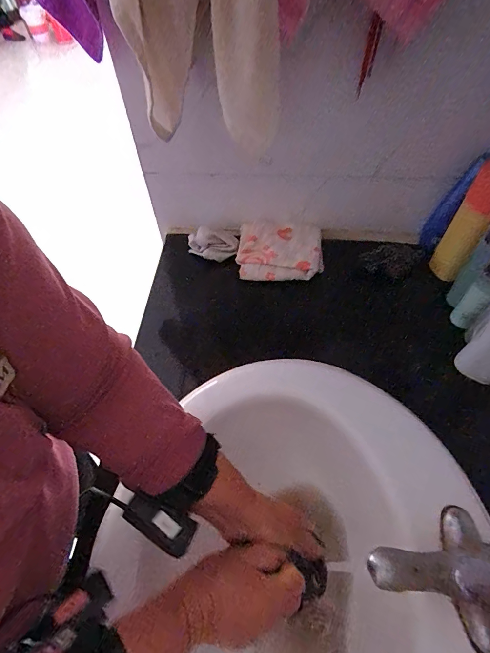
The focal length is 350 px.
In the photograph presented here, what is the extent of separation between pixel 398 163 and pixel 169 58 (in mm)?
325

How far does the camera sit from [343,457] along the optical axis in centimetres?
46.8

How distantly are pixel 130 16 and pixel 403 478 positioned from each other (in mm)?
573

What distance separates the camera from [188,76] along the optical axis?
42.3 cm

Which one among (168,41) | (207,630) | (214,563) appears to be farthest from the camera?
(168,41)

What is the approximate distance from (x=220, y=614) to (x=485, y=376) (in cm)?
46.6

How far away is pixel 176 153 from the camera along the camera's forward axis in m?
0.589

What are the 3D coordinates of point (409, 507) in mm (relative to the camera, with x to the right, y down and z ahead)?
(196, 216, 417)

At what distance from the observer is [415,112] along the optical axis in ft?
1.213

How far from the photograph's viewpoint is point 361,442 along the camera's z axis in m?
0.458

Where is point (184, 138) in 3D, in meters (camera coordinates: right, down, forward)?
(-0.098, -0.303, 0.564)

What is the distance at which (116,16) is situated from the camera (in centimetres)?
32.8

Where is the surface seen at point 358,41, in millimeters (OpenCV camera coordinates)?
(100, -249, 306)

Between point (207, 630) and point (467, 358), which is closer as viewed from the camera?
point (207, 630)

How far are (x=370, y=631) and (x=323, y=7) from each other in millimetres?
640

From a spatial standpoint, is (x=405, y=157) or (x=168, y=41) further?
(x=405, y=157)

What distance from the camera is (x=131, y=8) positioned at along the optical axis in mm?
325

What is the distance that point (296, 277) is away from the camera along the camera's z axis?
2.041 ft

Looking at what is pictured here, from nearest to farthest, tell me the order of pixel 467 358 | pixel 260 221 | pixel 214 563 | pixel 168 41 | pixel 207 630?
pixel 207 630 → pixel 214 563 → pixel 168 41 → pixel 467 358 → pixel 260 221

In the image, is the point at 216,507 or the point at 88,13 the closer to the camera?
the point at 216,507

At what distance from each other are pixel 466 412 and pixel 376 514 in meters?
0.191

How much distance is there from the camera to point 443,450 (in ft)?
1.452

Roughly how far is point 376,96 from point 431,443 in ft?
1.352
